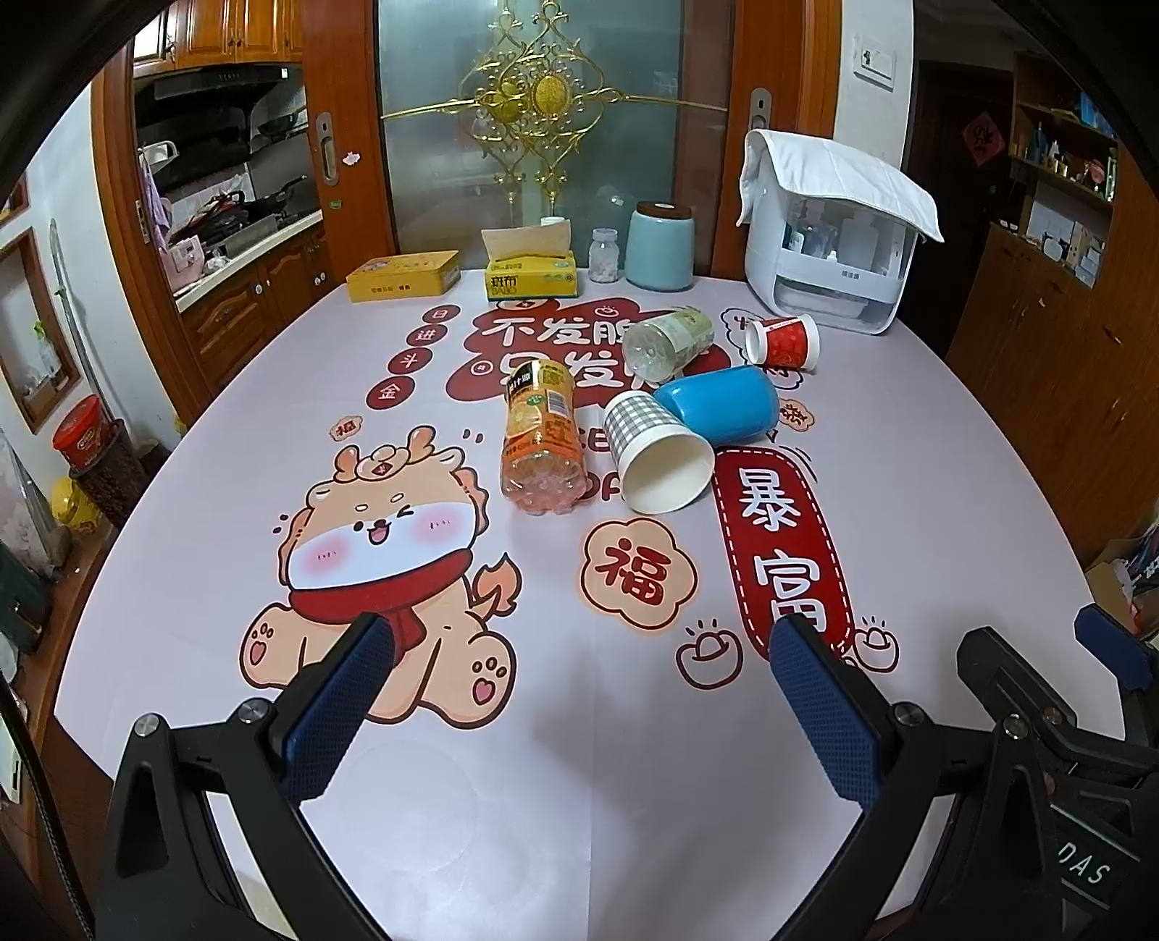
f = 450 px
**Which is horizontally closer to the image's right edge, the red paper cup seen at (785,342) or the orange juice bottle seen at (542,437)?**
the red paper cup

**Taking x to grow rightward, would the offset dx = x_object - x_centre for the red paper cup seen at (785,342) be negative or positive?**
positive

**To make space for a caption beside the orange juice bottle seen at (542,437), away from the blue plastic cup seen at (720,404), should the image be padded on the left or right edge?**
left

